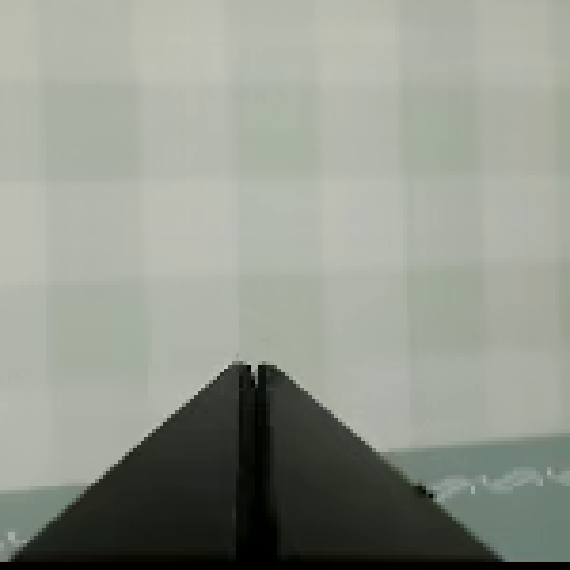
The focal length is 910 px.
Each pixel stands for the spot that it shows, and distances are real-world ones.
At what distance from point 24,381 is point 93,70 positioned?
12.8 cm

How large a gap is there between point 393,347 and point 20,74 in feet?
0.646

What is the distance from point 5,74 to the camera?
1.164 ft

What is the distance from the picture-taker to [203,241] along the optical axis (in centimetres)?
38.3

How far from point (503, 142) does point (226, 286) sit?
0.146m

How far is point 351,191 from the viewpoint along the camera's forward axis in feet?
1.314

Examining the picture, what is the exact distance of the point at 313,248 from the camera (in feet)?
1.305

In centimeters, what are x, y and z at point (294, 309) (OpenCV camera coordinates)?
(0.4, 1.1, 39.7)

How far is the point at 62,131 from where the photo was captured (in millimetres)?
363

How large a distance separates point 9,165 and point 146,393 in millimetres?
108

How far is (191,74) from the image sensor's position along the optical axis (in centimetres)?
37.7

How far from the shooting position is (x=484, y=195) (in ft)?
1.377

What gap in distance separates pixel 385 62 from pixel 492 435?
0.178 m

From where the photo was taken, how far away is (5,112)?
35.6cm

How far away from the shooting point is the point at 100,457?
37.4cm

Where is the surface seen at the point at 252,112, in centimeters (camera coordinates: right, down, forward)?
(-1.4, -7.3, 38.5)

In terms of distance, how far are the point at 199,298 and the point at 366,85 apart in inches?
4.67

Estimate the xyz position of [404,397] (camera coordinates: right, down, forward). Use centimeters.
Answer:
(5.4, 5.0, 41.4)
